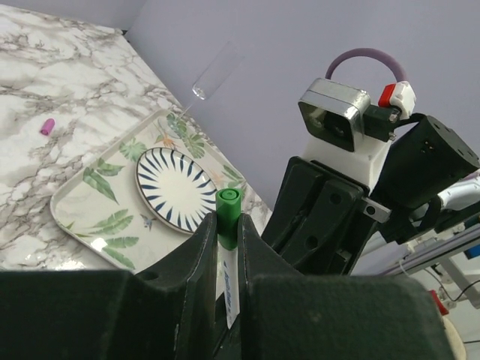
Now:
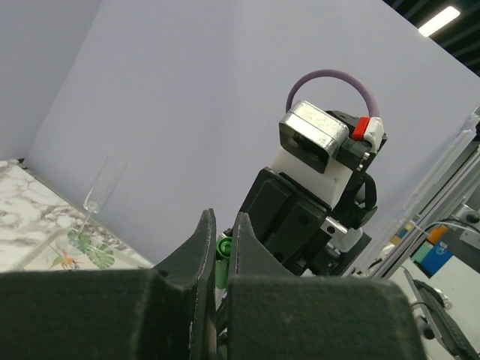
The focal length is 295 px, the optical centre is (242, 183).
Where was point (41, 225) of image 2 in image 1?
[145, 101]
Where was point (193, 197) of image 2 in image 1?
[290, 110]
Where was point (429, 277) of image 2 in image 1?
[468, 258]
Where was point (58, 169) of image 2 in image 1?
[158, 50]
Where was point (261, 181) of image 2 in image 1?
moved
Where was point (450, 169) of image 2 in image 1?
out of view
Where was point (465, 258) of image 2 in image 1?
out of view
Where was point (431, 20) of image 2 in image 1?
out of view
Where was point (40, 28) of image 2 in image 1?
out of view
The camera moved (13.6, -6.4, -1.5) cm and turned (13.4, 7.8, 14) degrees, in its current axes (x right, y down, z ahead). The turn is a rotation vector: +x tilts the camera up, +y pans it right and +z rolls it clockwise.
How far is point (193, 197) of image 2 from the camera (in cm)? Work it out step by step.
Same point in image 1: (290, 110)
Lens distortion: small
Corrected for the turn = (290, 110) rotated by (-13.4, -7.8, -14) degrees = (239, 176)
Parallax in x = 239 - 193 = 46 px
Pixels from centre = 239 - 242 = -3 px
Depth = (focal length * move right - pixels from centre * move ahead) / parallax = (295 * 13.6 - (-3) * (-1.5)) / 46 = (4012 - 4.5) / 46 = 4007.5 / 46 = 87.1 cm
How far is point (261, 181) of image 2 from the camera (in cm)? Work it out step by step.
Same point in image 1: it moved, so can't triangulate
Depth by eye ~ 22.5 cm
